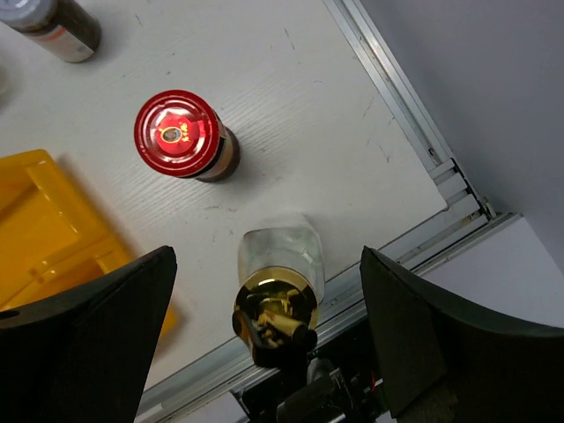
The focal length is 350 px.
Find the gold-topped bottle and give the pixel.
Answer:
[275, 300]

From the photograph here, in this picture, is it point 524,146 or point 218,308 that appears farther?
point 218,308

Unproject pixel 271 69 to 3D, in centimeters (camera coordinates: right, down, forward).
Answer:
(-1.2, -16.8, 39.1)

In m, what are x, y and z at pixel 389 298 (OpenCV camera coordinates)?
(0.034, 0.026, 0.111)

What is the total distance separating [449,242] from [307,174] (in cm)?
18.8

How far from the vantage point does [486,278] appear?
395mm

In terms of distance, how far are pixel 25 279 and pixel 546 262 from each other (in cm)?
55.5

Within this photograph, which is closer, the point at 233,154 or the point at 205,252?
the point at 233,154

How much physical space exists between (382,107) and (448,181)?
0.392 feet

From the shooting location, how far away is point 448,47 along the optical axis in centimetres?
34.0

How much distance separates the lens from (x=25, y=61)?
0.394 m

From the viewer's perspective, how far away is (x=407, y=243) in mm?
405

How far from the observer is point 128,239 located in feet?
1.323

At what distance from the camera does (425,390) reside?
0.275 feet

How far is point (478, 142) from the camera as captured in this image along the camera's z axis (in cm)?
38.4

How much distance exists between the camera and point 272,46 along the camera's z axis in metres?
0.390

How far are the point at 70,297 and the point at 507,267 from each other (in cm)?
44.0

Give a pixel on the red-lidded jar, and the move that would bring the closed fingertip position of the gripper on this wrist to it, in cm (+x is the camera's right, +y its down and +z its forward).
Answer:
[176,133], offset (-7.4, -8.0, 11.3)

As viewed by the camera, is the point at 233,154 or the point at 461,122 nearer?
the point at 233,154
